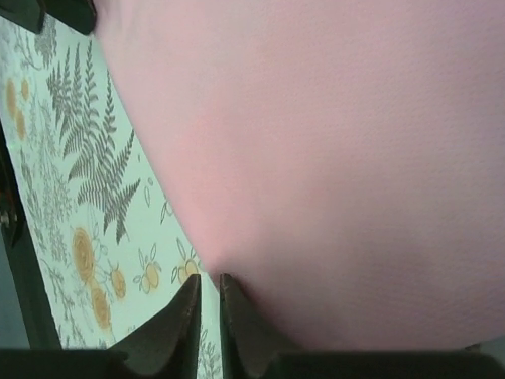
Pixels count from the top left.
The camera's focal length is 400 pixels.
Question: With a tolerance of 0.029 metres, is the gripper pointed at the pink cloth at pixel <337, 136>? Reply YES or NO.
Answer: NO

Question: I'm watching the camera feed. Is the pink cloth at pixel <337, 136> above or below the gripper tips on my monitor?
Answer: above

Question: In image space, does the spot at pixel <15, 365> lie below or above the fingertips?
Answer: below

